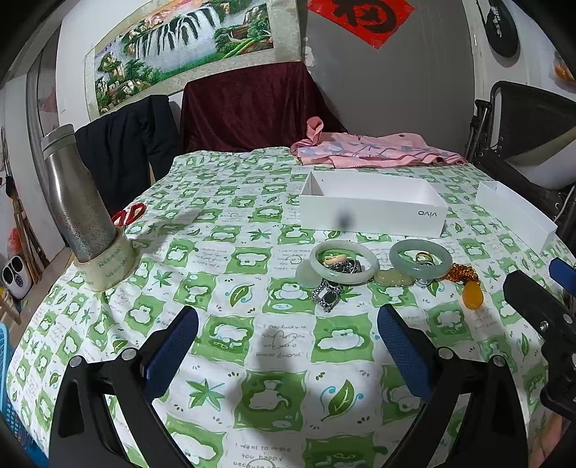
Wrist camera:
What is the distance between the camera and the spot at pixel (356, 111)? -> 732 millimetres
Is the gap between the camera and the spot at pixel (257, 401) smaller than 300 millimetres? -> yes
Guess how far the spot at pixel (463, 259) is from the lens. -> 203 millimetres
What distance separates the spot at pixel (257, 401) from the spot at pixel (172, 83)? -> 1073 millimetres
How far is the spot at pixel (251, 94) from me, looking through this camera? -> 560 millimetres
